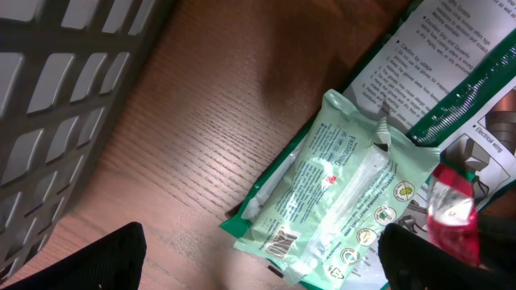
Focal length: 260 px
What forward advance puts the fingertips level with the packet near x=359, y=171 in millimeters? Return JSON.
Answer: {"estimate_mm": 65}
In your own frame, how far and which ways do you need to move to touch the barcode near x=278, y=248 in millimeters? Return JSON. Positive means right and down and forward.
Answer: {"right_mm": 14, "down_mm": 72, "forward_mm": 60}
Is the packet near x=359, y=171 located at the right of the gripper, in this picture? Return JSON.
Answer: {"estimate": true}
